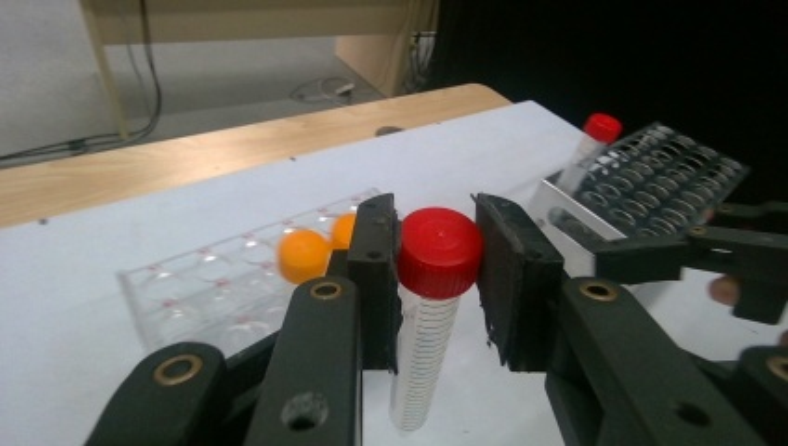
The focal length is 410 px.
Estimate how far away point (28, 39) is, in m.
1.827
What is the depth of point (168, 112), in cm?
162.0
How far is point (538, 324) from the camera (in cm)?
7.9
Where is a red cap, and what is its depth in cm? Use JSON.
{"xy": [439, 261], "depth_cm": 9.3}
